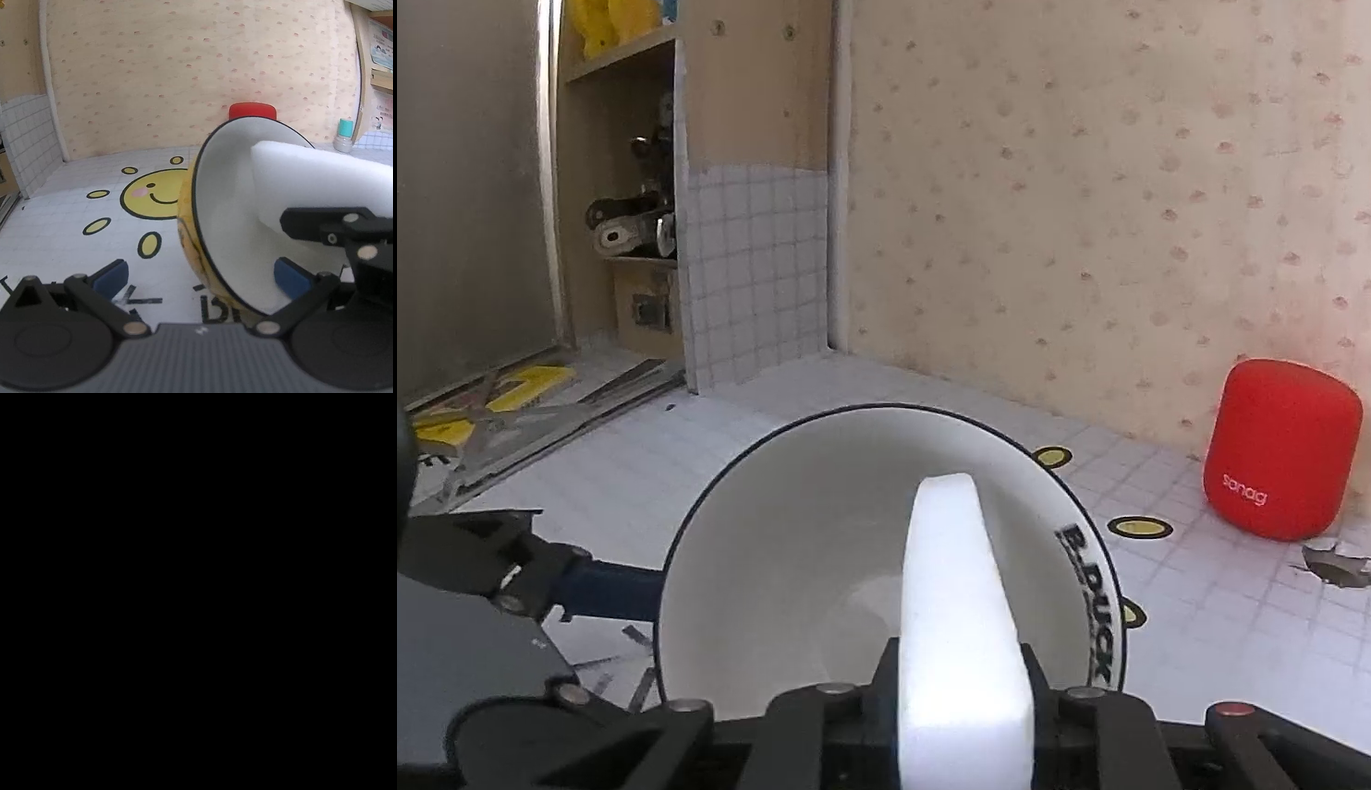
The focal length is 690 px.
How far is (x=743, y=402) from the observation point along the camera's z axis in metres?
0.46

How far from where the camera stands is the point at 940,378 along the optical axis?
50.5 cm

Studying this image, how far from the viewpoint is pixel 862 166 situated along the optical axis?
497 mm

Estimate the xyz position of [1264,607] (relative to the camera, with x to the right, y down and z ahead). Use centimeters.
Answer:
(16.1, 8.7, 24.8)

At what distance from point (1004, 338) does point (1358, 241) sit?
24.0 cm

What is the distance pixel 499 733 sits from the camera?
0.10 meters

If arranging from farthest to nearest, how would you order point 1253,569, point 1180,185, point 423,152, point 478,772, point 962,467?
1. point 423,152
2. point 1180,185
3. point 1253,569
4. point 962,467
5. point 478,772

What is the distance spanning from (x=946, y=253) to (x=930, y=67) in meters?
0.13

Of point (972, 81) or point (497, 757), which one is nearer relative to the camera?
point (497, 757)

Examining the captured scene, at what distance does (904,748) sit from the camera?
3.02 inches

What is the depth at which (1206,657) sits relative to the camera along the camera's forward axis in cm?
22.2

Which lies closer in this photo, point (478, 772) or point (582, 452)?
point (478, 772)

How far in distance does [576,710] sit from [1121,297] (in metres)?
0.37

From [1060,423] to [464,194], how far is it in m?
0.51

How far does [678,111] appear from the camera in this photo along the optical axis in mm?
410

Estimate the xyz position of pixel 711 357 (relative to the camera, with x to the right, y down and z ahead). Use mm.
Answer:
(-122, -29, 475)

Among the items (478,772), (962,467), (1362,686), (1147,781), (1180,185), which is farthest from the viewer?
(1180,185)

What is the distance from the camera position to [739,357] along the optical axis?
0.49m

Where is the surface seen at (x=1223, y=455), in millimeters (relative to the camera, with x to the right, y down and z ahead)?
(169, 27, 311)

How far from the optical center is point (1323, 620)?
236 mm

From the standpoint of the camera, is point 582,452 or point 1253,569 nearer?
point 1253,569

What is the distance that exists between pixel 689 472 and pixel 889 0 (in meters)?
0.35

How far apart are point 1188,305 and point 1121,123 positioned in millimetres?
114
